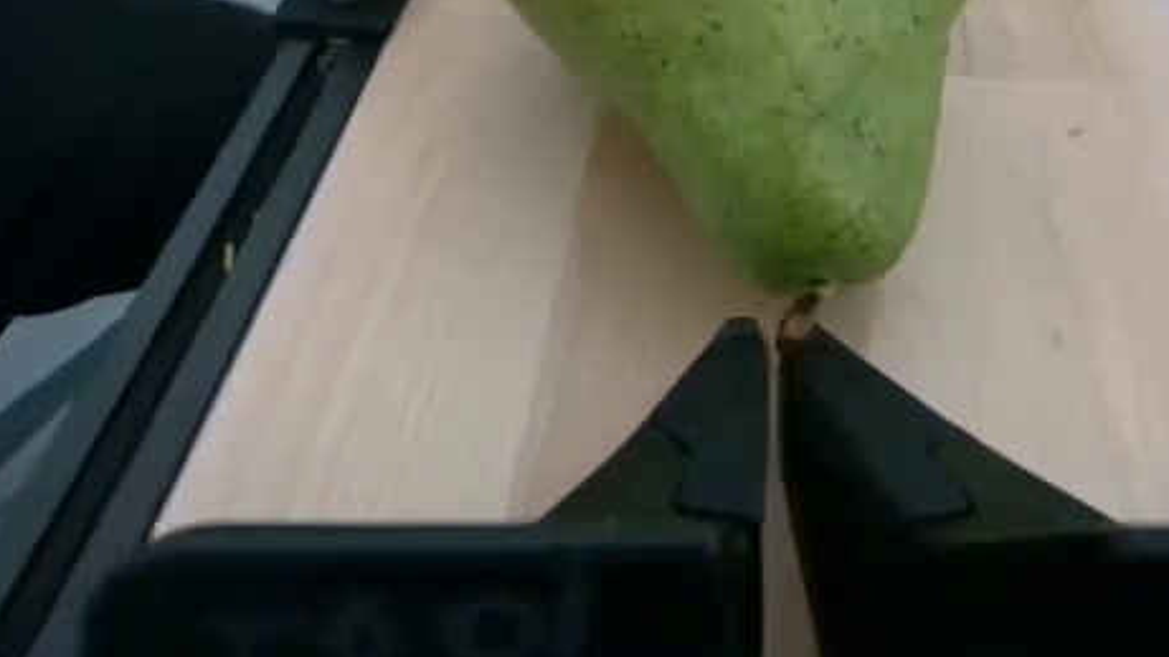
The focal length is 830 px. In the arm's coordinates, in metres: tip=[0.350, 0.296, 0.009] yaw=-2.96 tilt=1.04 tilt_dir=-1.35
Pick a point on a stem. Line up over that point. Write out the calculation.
Stem: at (800, 303)
Where the gripper would land: (767, 353)
Offset right in the image: about 0.005 m
Offset up in the image: about 0.004 m
Image right, in the arm's axes = (cos(yaw), sin(yaw)) = (cos(-2.96), sin(-2.96)) = (-0.984, -0.181)
Image up, in the arm's axes = (-sin(yaw), cos(yaw)) = (0.181, -0.984)
Move = offset right * image right + offset up * image up = 0.005 * (-0.984, -0.181) + 0.004 * (0.181, -0.984) = (-0.004, -0.005) m
Target = tip + move = (0.350, 0.296) + (-0.004, -0.005) = (0.346, 0.291) m
Distance to move = sqrt((-0.004)^2 + (-0.005)^2) = 0.006 m
Lined up already (within 0.02 m)? 0.006 < 0.02, so yes
